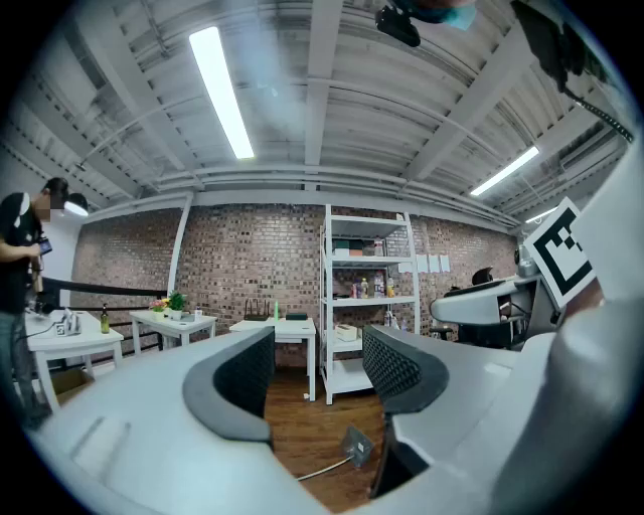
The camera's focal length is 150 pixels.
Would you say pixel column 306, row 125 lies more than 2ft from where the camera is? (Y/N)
Y
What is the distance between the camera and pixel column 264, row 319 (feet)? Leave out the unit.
5.2
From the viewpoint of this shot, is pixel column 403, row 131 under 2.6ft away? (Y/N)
N
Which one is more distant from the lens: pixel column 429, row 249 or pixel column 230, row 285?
pixel column 429, row 249
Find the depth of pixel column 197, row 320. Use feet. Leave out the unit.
3.8
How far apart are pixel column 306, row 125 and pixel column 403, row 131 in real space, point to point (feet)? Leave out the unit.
3.9
